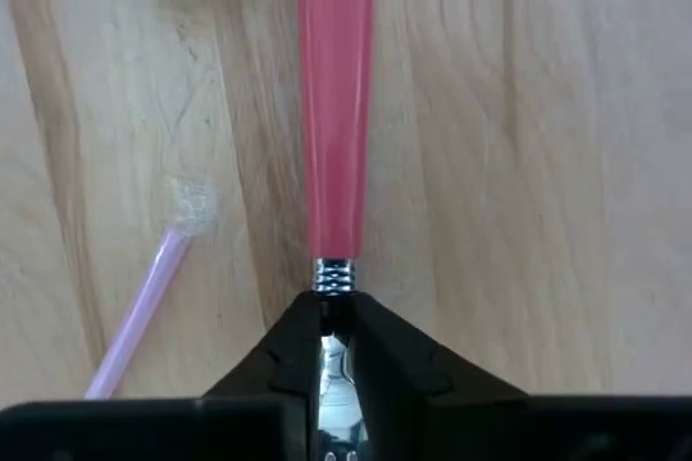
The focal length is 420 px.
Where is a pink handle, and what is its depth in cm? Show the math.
Pixel: (349, 33)
Endpoints: (304, 129), (365, 129)
Size in the image = 365 − 304 = 61 px
True size ≈ 1.1 cm
Distance = focal length × true size ÷ size in the image = 420 × 1.1 ÷ 61 = 7.6 cm
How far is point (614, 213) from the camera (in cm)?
8.4
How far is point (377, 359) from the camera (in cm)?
7.8
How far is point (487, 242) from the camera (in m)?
0.083
